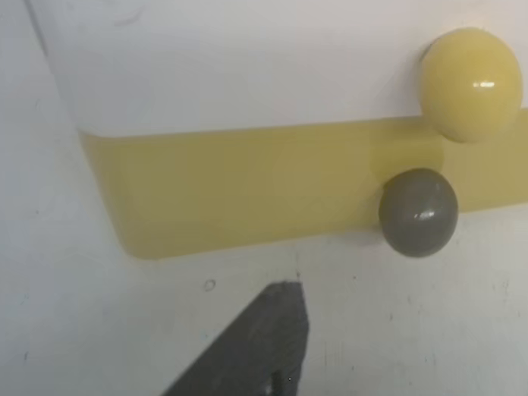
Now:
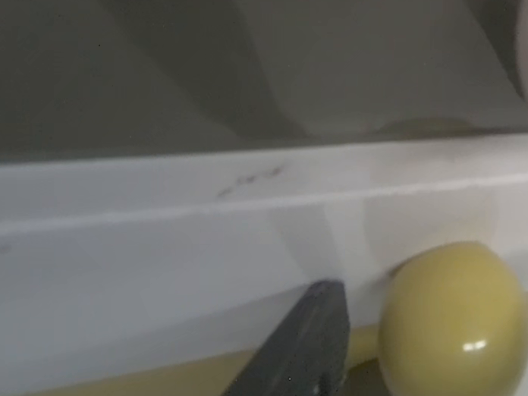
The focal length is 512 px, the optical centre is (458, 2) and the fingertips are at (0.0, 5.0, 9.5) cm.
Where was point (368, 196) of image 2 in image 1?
out of view
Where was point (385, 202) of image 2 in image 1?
out of view
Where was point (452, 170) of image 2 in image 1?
out of view
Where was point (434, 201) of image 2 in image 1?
out of view
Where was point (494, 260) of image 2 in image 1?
[496, 38]
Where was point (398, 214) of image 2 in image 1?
out of view
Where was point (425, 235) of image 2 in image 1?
[448, 14]
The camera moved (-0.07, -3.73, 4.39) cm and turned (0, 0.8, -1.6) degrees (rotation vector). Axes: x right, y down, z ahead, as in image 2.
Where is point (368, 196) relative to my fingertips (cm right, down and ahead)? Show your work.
In image 1: out of view, so can't triangulate
Depth ≈ 7.9 cm
Right of the camera ≈ -1.4 cm
Down from the camera ≈ 2.8 cm
From the fingertips = (right, down, depth) - fingertips = (-1.4, 2.8, 7.9) - (0.0, 5.0, 9.5) = (-1.4, -2.2, -1.6) cm
Between the fingers? no
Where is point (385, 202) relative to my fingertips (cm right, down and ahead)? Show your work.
In image 1: out of view, so can't triangulate
Depth ≈ 8.2 cm
Right of the camera ≈ -1.2 cm
Down from the camera ≈ 3.0 cm
From the fingertips = (right, down, depth) - fingertips = (-1.2, 3.0, 8.2) - (0.0, 5.0, 9.5) = (-1.2, -2.0, -1.3) cm
Between the fingers? no
